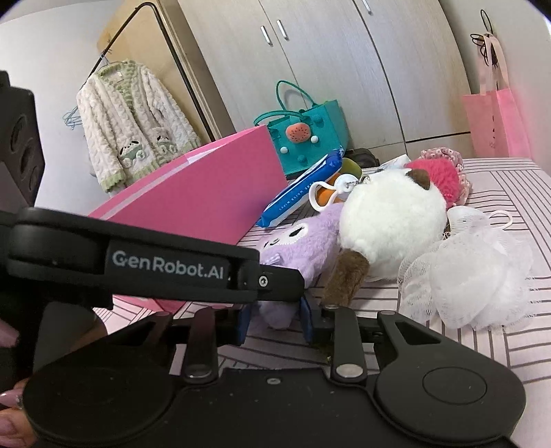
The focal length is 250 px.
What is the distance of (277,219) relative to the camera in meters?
0.30

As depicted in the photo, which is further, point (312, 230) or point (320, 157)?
point (320, 157)

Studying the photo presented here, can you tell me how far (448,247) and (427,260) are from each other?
0.048 feet

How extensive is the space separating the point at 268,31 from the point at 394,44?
20.02 inches

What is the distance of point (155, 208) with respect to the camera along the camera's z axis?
0.22 meters

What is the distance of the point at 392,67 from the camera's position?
2.423 ft

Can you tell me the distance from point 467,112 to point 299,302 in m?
0.91

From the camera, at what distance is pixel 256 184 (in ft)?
1.13

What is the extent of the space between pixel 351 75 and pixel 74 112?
4.979ft

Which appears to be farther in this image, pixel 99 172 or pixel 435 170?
pixel 99 172

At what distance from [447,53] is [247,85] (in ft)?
2.83

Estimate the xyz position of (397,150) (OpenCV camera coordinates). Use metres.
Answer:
(0.515, -0.370, 0.929)

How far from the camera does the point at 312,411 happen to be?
44 millimetres

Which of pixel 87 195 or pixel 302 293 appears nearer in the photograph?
pixel 302 293

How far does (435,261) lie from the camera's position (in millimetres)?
120

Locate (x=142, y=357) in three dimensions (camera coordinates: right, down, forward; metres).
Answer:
(-0.036, 0.032, 0.058)

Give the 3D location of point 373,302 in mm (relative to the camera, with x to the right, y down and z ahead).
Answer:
(68, 42, 160)

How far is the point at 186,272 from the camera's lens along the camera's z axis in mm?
69

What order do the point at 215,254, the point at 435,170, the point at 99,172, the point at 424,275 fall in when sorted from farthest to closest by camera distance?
the point at 99,172 > the point at 435,170 > the point at 424,275 > the point at 215,254

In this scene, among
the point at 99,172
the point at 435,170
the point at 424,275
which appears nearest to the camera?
the point at 424,275

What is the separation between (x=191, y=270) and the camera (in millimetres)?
70

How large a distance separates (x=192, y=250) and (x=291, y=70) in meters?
1.07

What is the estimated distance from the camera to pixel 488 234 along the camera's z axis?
4.22 inches
